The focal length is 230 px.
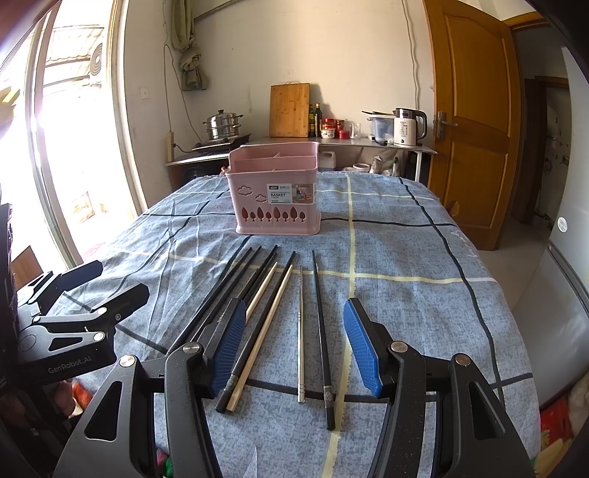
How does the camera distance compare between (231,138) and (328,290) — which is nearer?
(328,290)

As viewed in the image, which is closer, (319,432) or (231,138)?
(319,432)

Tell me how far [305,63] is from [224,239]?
166.5cm

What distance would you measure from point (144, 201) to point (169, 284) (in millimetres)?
1422

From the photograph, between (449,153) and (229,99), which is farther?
(229,99)

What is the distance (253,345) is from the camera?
8.06 inches

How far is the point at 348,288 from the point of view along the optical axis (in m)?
0.259

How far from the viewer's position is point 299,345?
0.199m

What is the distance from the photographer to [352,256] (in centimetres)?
31.0

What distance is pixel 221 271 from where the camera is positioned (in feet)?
1.003

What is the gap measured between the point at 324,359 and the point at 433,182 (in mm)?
1506

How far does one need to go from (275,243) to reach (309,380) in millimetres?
224

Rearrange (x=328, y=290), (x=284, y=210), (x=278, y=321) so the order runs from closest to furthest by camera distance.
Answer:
(x=278, y=321) → (x=328, y=290) → (x=284, y=210)

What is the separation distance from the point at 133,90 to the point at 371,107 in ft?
5.588

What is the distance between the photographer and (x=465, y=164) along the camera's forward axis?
3.668 ft

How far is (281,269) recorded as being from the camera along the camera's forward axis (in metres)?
0.302

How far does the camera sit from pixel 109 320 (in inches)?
4.11

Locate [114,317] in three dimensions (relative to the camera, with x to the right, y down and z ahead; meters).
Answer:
(-0.119, 0.047, 0.110)

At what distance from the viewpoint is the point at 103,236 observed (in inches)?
80.02

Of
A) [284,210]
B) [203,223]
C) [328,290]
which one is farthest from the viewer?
[203,223]

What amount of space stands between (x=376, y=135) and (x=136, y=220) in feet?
4.775

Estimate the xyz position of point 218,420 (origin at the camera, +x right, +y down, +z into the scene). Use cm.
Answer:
(-6.1, 14.2, 13.7)

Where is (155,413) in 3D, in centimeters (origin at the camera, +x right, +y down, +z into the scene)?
(-11.9, 14.6, 12.9)
